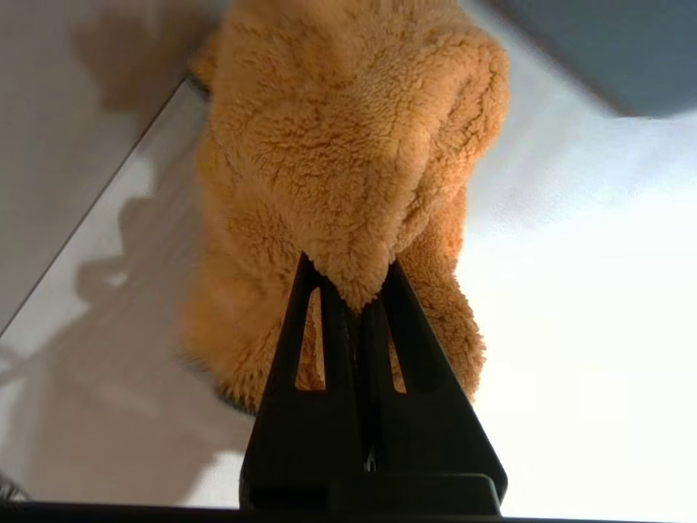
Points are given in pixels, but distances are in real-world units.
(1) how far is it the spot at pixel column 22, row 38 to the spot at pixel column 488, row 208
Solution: about 18.4cm
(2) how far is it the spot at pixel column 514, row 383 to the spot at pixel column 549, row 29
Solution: about 15.0cm
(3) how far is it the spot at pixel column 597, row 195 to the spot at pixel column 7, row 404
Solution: about 30.4cm
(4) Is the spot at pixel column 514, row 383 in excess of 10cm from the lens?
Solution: yes
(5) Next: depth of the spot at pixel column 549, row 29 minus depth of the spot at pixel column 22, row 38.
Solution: about 5.2cm
